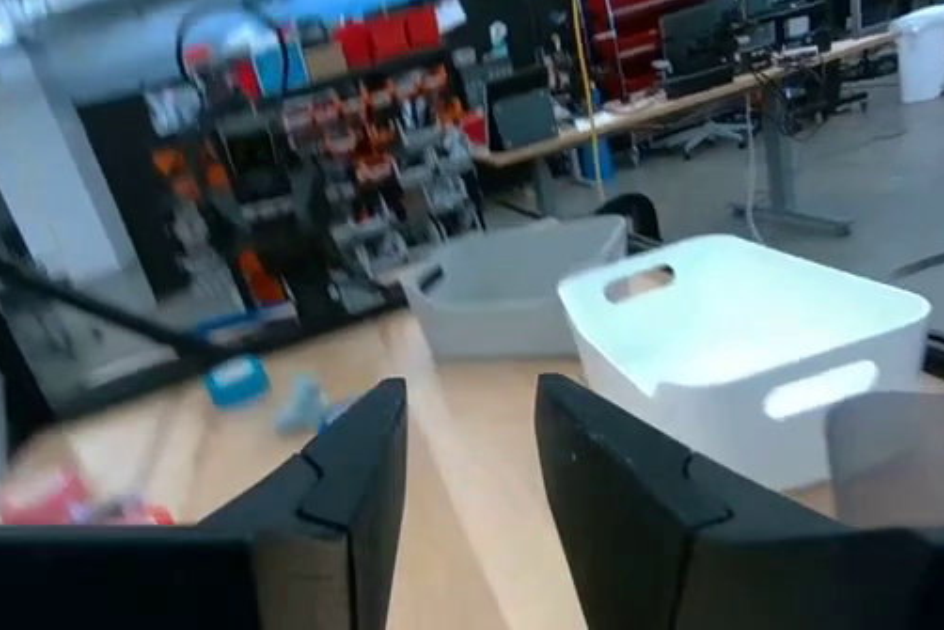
the grey bin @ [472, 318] sideways distance from gripper (metres)	0.043 to the right
the grey bin forward separation from the gripper tips along the tool axis (metres)	0.390
